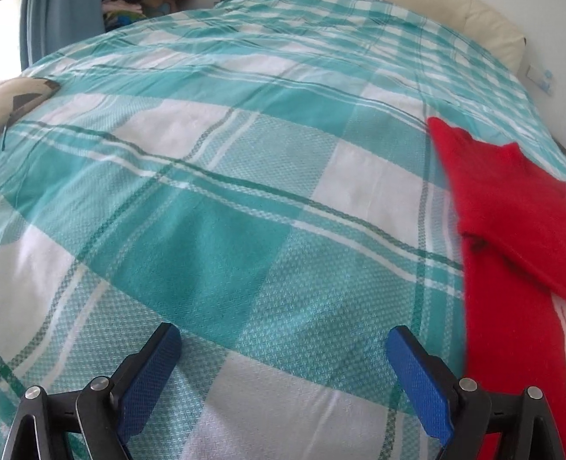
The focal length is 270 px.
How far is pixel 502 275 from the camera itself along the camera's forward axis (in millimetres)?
137

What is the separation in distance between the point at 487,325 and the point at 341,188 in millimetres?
125

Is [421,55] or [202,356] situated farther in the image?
[421,55]

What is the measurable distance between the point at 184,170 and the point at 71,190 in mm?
86

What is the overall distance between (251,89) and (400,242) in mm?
203

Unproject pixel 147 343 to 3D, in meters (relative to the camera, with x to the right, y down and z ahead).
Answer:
(-0.049, 0.039, 0.081)

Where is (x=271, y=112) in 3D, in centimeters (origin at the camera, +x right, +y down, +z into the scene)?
(-1.0, -10.2, 21.8)

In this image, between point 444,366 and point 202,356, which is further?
point 202,356

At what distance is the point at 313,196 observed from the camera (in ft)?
0.536

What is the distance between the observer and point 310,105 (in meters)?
0.232

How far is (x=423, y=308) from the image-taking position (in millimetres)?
125

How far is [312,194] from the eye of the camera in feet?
0.537

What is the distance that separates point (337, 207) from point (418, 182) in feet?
0.276

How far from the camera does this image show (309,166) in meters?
0.180

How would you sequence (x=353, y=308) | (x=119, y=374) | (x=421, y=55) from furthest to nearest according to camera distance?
(x=421, y=55) → (x=353, y=308) → (x=119, y=374)

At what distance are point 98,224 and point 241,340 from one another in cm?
10.5

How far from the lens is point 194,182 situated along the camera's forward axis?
0.520 ft

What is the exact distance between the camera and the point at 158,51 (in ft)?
1.190

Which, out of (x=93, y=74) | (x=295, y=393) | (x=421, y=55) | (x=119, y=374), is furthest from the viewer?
(x=421, y=55)

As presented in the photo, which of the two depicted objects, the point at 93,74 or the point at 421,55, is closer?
the point at 93,74

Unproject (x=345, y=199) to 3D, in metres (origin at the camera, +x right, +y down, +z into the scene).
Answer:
(0.039, -0.019, 0.166)

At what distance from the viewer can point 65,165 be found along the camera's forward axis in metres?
0.161

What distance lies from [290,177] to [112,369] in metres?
0.146
